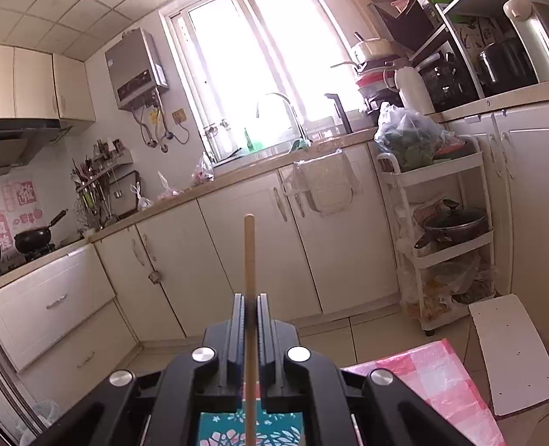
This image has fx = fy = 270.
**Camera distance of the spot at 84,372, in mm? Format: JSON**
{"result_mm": 896}

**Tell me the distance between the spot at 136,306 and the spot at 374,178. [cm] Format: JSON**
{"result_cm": 137.1}

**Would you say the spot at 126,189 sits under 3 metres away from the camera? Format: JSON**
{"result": true}

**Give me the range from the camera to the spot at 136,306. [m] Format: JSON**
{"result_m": 1.289}

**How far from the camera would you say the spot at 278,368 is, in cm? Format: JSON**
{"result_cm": 7.4}

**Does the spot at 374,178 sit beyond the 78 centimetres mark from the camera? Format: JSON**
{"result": true}

